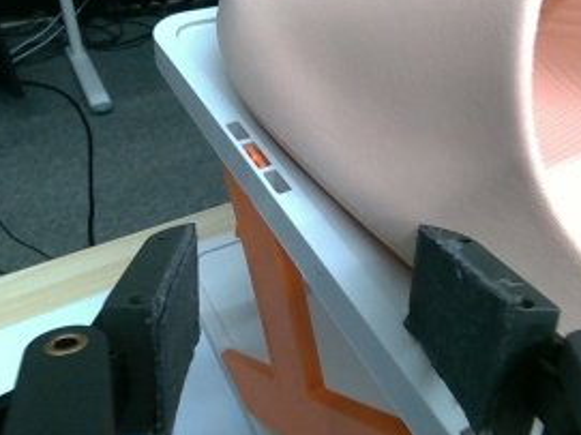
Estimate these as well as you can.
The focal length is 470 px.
<question>Pixel [391, 268] and pixel [78, 159]: which of them is farther from the lens?</question>
<answer>pixel [78, 159]</answer>
<question>How far is pixel [69, 28] from me, looking through this camera?</question>
<answer>1.62 m</answer>
<question>Does pixel [307, 309] lie farther from the camera than pixel [142, 54]?</question>
<answer>nope</answer>
<question>how far away is pixel [356, 416] from the camera in this shot</question>
<answer>0.13 m</answer>
<question>what is distance between pixel [142, 54] and pixel [307, 309]</question>
<answer>1.87 m</answer>
<question>how far is it pixel [391, 268] to pixel [69, 28]</question>
<answer>1.84 m</answer>
<question>Depth to pixel [67, 18], please.</question>
<answer>1.60 m</answer>
